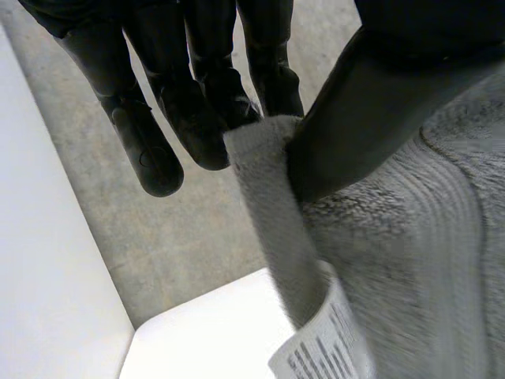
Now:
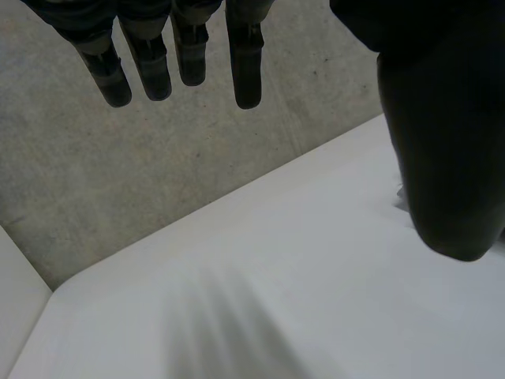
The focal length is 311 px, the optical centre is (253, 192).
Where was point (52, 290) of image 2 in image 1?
[134, 328]
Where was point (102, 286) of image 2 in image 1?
[179, 329]
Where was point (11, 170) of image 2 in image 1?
[120, 227]
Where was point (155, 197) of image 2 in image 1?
[224, 256]
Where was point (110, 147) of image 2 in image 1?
[195, 212]
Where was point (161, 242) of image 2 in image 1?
[228, 296]
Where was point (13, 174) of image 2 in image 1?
[121, 230]
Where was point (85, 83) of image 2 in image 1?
[183, 163]
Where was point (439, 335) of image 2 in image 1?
out of view
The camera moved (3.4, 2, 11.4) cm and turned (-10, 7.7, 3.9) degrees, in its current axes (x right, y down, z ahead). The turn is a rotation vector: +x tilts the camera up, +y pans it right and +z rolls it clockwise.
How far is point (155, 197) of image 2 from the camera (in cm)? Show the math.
Match in image 1: (224, 256)
Lens distortion: small
Corrected for the turn = (224, 256) rotated by (10, -7.7, -3.9) degrees = (185, 205)
Shift in x = 185 - 155 = 30 px
Pixels from centre = 185 - 253 = -68 px
Depth = (focal length × move right - pixels from centre × move ahead) / shift = (311 × 3.4 - (-68) × 11.4) / 30 = (1057.4 - (-775.2)) / 30 = 1832.6 / 30 = 61.1 cm
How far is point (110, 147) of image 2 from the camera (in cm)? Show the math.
Match in image 1: (195, 212)
Lens distortion: small
Corrected for the turn = (195, 212) rotated by (10, -7.7, -3.9) degrees = (150, 163)
Shift in x = 150 - 110 = 40 px
Pixels from centre = 150 - 253 = -103 px
Depth = (focal length × move right - pixels from centre × move ahead) / shift = (311 × 3.4 - (-103) × 11.4) / 40 = (1057.4 - (-1174.2)) / 40 = 2231.6 / 40 = 55.8 cm
